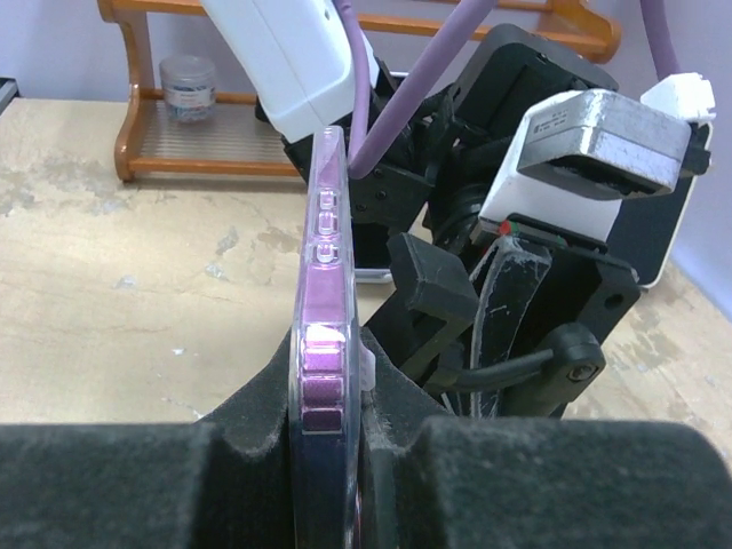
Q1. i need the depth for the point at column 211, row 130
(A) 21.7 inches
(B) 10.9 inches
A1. A

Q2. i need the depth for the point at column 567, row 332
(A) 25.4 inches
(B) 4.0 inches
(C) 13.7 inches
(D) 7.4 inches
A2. D

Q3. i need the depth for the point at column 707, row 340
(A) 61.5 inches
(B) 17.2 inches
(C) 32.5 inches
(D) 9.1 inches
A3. B

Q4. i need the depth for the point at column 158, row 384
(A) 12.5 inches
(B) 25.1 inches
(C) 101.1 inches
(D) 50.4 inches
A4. A

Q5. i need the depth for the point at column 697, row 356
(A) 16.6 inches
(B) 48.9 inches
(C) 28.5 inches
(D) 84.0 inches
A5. A

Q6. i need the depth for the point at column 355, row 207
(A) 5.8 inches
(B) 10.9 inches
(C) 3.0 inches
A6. B

